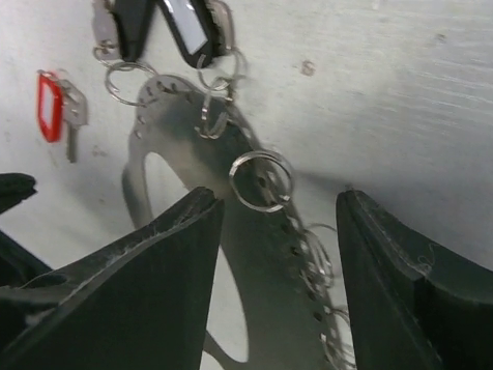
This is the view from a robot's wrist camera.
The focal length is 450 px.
Input: Quick check: fingertips to the red tag seen at (48, 112), along the approach axis, how far? Use a full sentence.
Output: The forward offset of the red tag seen at (48, 112) from the gripper's fingertips along the approach axis is 98 mm.
Input: How far ahead, along the approach direction, is the untagged silver key seen at (106, 52) from the gripper fingers? Use a full sentence.
Output: The along-axis distance from the fingertips to the untagged silver key seen at (106, 52) works out to 84 mm.
